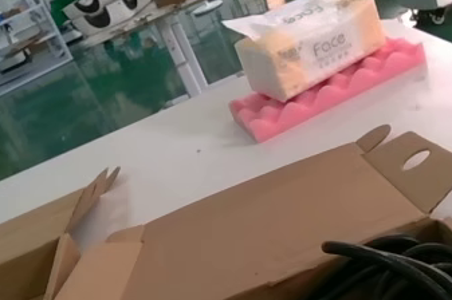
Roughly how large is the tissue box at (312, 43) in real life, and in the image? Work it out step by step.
Real size ~ 17.2 cm
Edges: (243, 65), (380, 22)
Size in pixels = sqrt((380 - 243)**2 + (65 - 22)**2) = 144 px
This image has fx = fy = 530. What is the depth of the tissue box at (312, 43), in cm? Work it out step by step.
Depth = focal length * real size / size in pixels = 530 * 17.2 / 144 = 63.3 cm
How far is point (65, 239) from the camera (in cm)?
49.3
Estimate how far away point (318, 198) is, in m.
0.435
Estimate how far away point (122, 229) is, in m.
0.549
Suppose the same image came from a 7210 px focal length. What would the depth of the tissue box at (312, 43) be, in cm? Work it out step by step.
Depth = focal length * real size / size in pixels = 7210 * 17.2 / 144 = 861.2 cm
